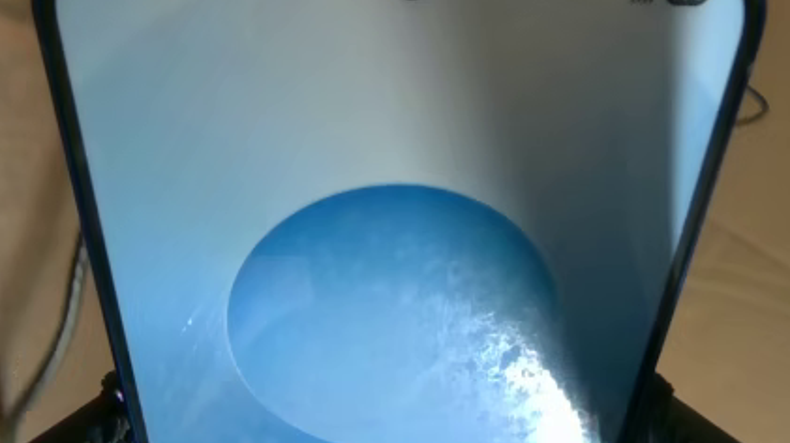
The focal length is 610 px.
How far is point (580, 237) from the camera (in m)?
0.075
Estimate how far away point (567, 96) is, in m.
0.068
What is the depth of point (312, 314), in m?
0.079
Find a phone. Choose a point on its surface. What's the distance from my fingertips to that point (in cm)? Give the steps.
Where the fingertips would meet: at (385, 424), depth: about 9.5 cm
Phone: at (396, 115), depth: about 6.8 cm
Forward = object depth - fingertip depth = 6.8 - 9.5 = -2.7 cm
Right of the fingertips: about 0.2 cm
Down from the fingertips: about -4.4 cm
Straight-line distance = sqrt(forward^2 + right^2 + down^2) = sqrt((-2.7)^2 + 0.2^2 + (-4.4)^2) = 5.2 cm
